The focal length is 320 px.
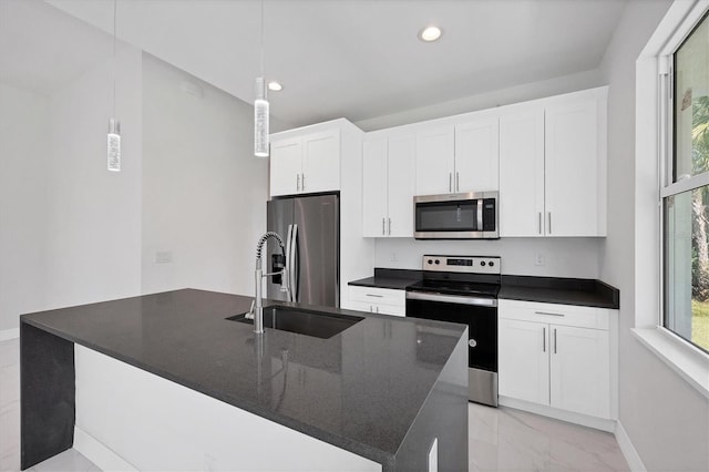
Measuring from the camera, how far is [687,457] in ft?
4.03

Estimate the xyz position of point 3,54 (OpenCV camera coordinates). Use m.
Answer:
(-3.60, -1.86, 3.28)

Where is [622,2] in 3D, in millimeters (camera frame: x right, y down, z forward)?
(1577, -1374, 1882)

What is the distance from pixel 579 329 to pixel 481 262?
3.21ft

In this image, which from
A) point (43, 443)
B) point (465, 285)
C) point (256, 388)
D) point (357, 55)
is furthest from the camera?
point (465, 285)

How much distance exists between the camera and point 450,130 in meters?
2.86

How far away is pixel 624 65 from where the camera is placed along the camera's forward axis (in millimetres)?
1956

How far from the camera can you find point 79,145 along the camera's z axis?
3.93 metres

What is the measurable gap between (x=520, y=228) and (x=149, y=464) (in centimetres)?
283

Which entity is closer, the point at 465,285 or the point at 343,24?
the point at 343,24

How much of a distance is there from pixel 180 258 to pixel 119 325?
2371mm

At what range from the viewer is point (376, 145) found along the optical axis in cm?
326

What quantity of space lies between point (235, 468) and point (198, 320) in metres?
0.64

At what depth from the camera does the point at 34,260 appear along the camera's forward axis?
166 inches

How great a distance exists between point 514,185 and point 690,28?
1316 millimetres

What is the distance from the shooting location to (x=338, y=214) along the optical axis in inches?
118

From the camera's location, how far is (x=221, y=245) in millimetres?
4117

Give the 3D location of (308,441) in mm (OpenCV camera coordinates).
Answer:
(-153, 684, 1063)

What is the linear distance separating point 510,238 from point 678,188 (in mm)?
1476

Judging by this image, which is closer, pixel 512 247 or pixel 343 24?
pixel 343 24

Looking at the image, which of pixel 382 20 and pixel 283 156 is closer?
pixel 382 20

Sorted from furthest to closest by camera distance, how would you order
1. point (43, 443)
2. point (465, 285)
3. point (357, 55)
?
point (465, 285)
point (357, 55)
point (43, 443)

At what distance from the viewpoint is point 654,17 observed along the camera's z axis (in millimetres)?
1538
